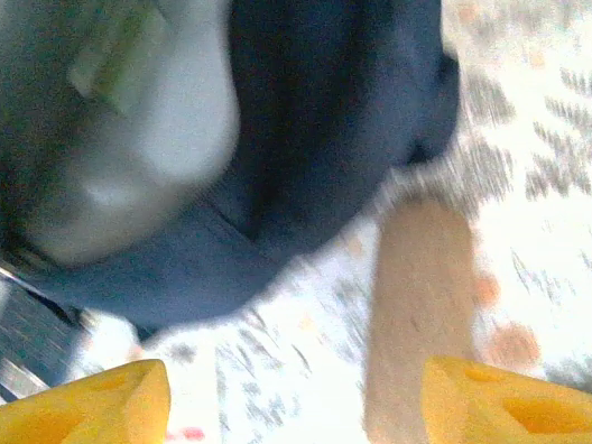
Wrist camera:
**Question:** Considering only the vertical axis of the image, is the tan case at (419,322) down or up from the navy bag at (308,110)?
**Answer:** down

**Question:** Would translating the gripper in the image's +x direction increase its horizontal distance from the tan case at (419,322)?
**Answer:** no

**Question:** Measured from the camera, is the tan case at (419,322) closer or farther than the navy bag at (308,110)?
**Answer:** farther

